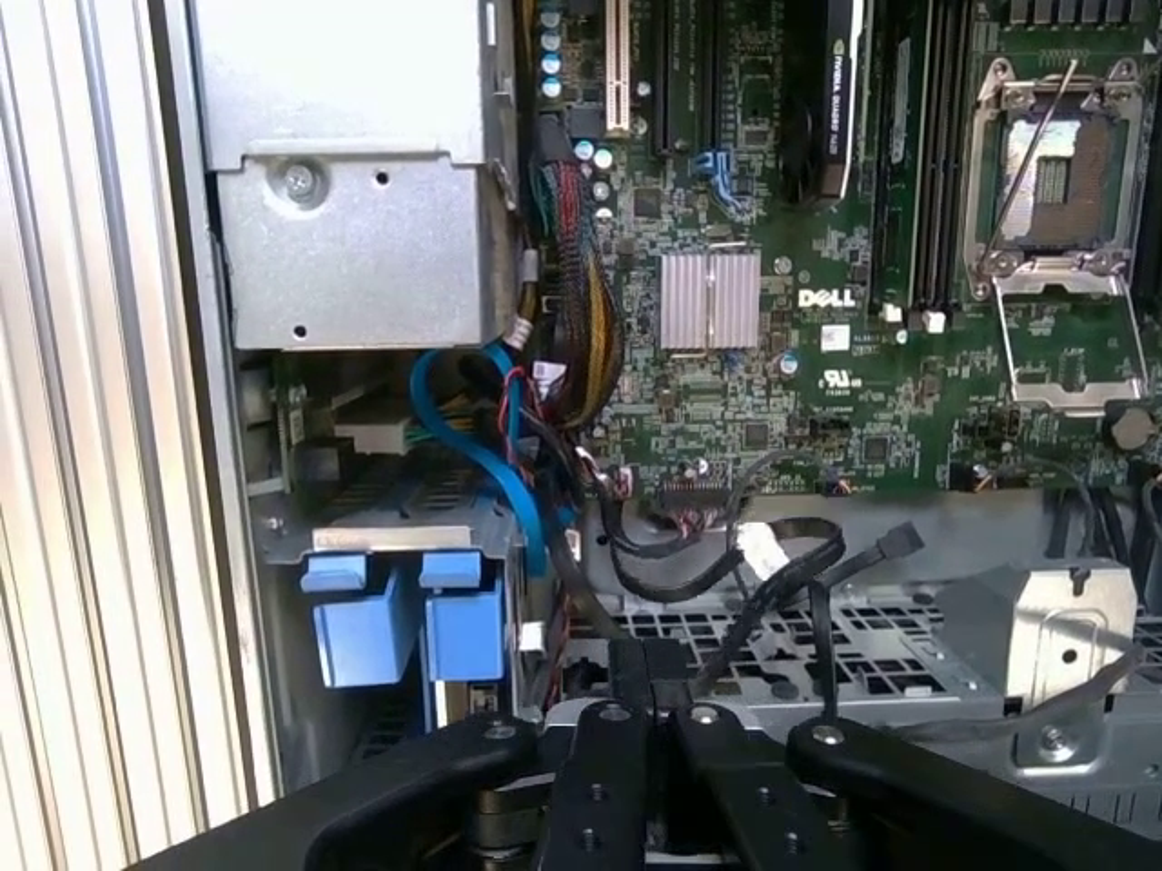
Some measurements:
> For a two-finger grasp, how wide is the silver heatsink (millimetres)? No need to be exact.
approximately 42 millimetres
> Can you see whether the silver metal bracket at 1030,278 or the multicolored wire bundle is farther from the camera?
the silver metal bracket
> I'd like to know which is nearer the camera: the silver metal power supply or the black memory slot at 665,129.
the silver metal power supply
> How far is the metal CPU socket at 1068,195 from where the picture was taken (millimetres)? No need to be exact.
approximately 316 millimetres
